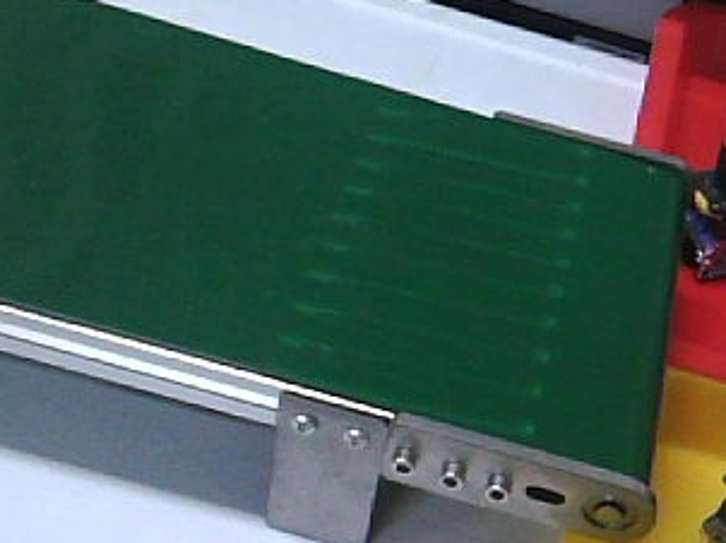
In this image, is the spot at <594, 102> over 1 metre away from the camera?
nope
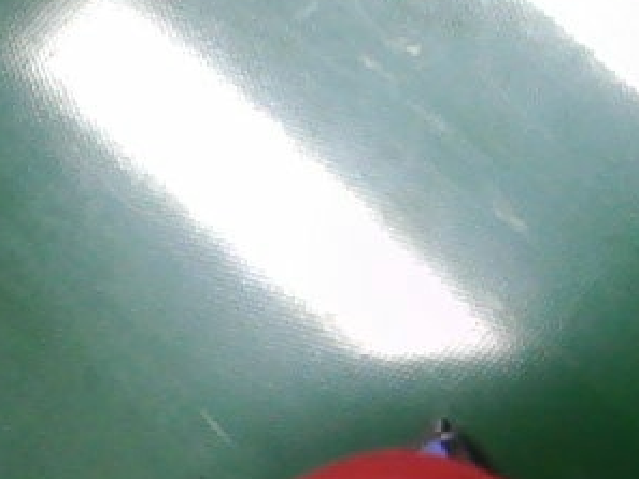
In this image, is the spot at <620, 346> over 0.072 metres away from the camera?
yep
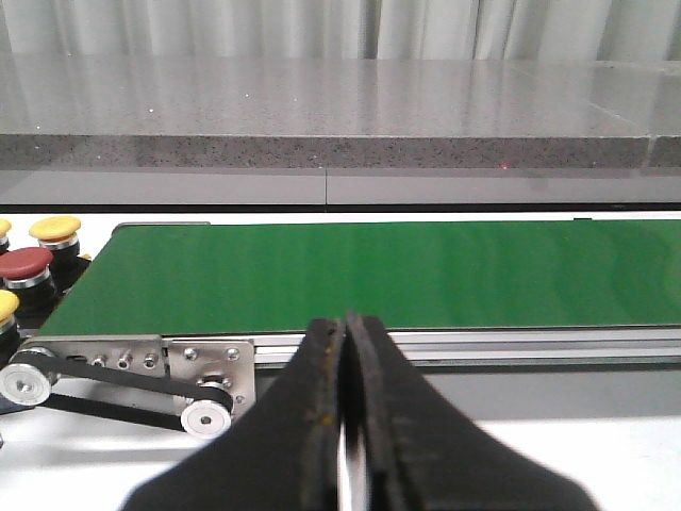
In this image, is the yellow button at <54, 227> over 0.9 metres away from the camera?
nope
